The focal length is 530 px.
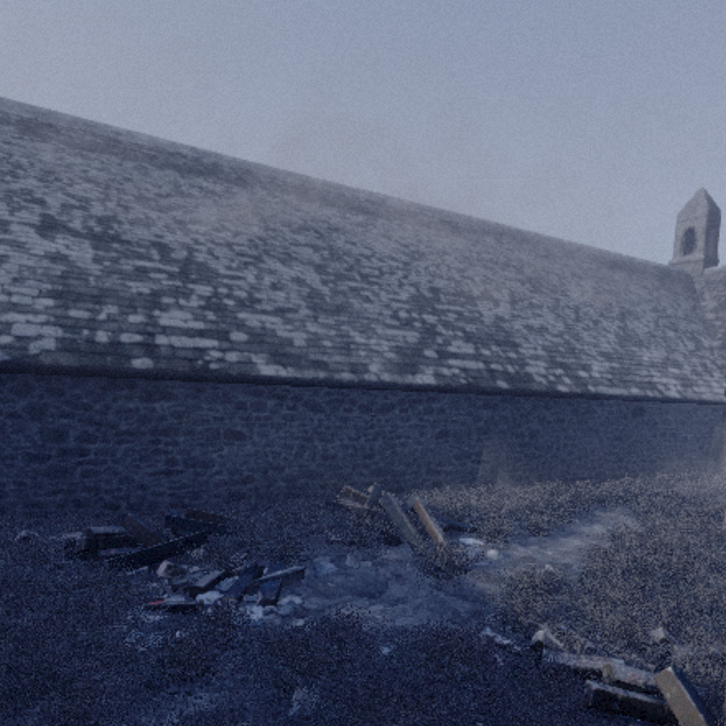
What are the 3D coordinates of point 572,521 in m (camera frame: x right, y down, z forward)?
(4.60, 3.49, 10.82)

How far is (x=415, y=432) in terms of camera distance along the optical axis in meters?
11.9

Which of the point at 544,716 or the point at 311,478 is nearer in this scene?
the point at 544,716

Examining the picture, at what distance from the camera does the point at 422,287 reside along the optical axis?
15.2m

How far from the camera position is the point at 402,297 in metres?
14.4

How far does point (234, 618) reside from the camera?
614 centimetres

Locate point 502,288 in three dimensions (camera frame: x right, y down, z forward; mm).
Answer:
(4546, -2308, 16836)

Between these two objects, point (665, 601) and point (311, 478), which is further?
point (311, 478)

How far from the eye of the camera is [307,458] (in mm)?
10908

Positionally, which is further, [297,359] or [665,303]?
[665,303]

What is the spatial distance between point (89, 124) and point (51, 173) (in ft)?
9.27

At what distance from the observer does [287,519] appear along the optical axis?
31.3ft

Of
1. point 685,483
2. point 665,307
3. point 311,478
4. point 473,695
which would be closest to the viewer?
point 473,695

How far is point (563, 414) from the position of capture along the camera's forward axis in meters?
13.8

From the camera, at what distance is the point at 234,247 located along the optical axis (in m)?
13.5

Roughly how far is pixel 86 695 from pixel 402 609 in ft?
11.5

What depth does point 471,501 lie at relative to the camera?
1128cm

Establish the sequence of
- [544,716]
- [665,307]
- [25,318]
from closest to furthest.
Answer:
[544,716], [25,318], [665,307]

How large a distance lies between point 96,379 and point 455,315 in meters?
8.81

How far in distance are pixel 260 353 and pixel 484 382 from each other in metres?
5.31

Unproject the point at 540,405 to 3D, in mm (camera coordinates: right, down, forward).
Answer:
(4726, 1162, 13431)

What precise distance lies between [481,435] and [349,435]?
138 inches

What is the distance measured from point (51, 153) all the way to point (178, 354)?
7.19 meters
